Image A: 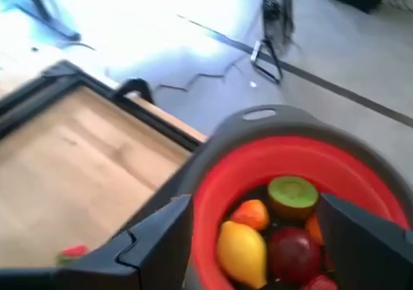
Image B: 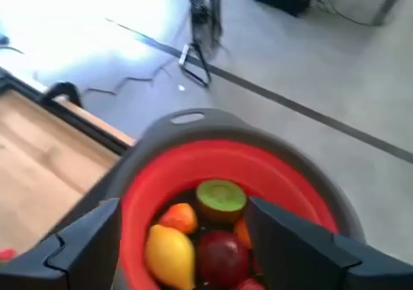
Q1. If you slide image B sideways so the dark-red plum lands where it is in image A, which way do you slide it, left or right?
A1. Right.

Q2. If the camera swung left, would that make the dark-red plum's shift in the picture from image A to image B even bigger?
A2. No.

